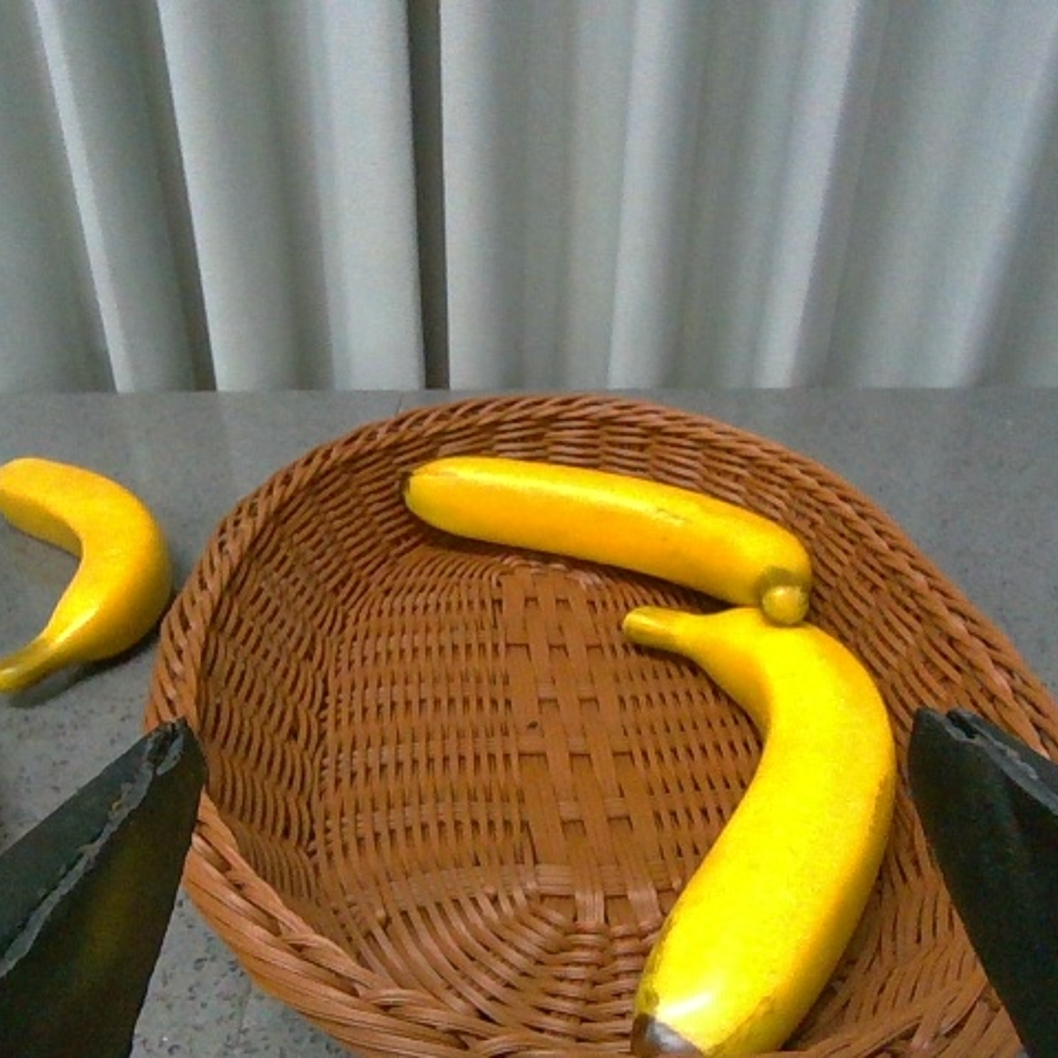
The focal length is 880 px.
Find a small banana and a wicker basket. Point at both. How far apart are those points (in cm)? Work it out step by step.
Small banana: pixel (688, 538), depth ≈ 35.3 cm
Wicker basket: pixel (468, 792), depth ≈ 28.8 cm
Gap across the image ≈ 12.2 cm
Depth gap = 35.3 - 28.8 = 6.5 cm
Distance = √(gap across the image² + depth gap²) = √(12.2² + 6.5²) = 13.8 cm
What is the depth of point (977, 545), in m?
0.439
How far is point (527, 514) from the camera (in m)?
0.386
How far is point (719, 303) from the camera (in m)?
0.643
